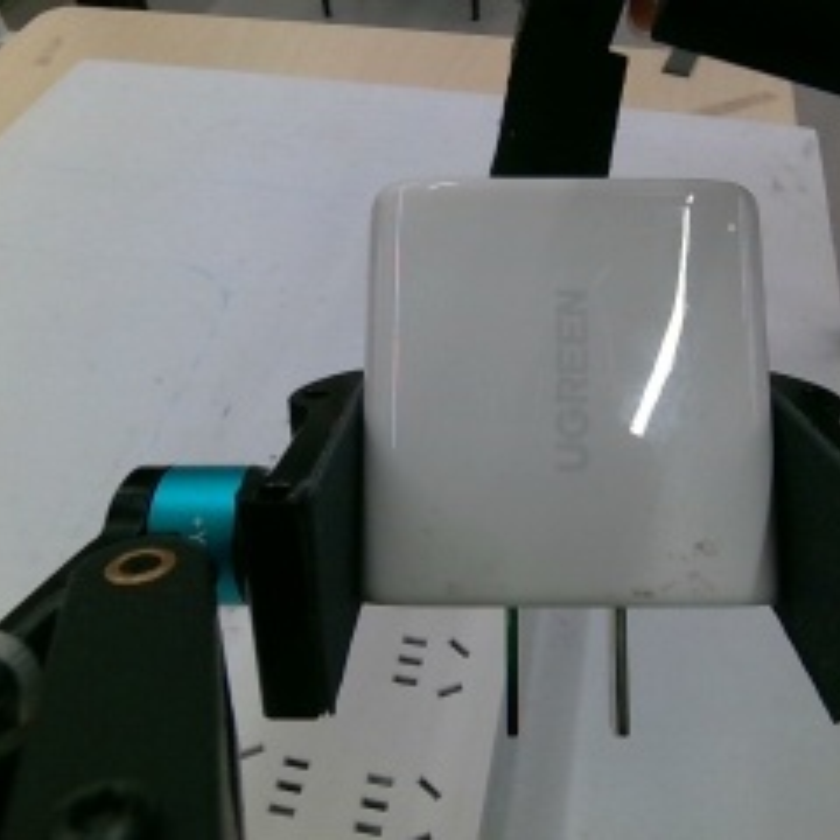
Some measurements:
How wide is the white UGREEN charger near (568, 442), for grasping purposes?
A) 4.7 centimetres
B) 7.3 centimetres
A

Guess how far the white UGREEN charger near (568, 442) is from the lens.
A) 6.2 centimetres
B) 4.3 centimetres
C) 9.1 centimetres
C

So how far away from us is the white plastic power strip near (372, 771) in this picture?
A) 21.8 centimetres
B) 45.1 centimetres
A

